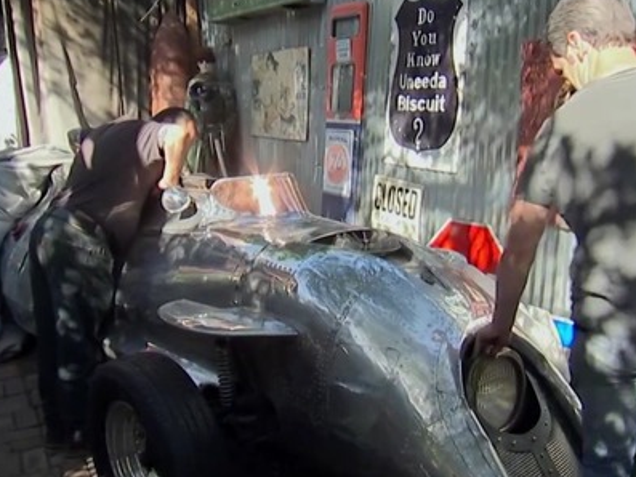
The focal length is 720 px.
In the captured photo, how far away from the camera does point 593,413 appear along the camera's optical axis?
7.18ft

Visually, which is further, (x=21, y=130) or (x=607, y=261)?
(x=21, y=130)

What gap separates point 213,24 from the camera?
767 centimetres

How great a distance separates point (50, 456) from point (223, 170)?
423 cm

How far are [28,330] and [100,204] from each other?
1722 millimetres

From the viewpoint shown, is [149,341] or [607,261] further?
[149,341]

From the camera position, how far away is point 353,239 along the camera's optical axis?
284 cm

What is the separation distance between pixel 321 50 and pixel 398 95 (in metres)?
1.12

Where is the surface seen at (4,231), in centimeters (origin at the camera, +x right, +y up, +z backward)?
(-211, 5, -485)

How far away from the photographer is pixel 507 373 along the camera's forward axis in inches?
98.1

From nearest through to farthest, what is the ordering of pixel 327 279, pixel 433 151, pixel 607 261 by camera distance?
pixel 607 261 → pixel 327 279 → pixel 433 151

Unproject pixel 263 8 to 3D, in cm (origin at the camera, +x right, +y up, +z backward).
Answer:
(-47, 197, -628)

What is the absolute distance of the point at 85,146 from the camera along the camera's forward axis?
356 cm

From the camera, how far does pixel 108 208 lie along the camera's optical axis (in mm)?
3410

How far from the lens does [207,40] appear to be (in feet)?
25.7

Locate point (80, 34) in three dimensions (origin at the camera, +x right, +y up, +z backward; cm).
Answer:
(-238, 204, -733)

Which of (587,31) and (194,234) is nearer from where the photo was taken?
(587,31)

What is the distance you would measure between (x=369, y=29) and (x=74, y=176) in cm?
261

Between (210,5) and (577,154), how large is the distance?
20.0 feet

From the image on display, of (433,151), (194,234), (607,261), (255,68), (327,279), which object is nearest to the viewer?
(607,261)

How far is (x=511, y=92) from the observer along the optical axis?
162 inches

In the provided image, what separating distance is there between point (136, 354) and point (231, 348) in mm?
359

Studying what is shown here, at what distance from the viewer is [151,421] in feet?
7.88
